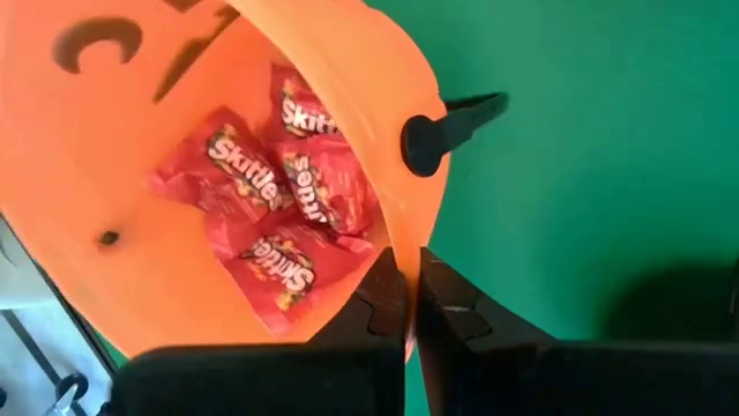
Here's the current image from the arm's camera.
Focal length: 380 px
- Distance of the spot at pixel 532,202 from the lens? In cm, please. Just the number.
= 28.2
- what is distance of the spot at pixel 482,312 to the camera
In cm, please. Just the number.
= 6.7
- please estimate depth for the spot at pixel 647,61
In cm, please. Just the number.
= 23.7
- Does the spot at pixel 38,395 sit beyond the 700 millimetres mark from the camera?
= yes
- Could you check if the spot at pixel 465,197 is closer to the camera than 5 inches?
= no
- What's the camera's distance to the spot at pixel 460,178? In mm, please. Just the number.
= 286
